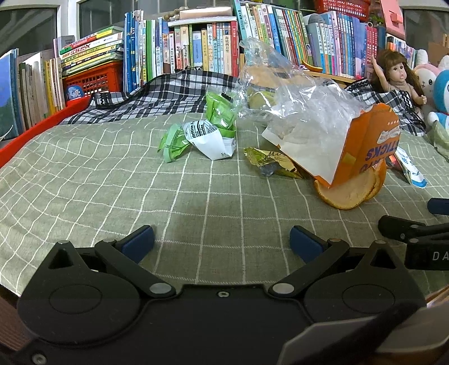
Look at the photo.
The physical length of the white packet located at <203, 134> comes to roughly 2.6 inches.
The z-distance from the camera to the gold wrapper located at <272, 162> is 8.1 inches.
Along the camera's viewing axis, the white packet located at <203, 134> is 8.9 inches out.
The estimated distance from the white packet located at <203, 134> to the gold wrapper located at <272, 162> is 3.1 inches.
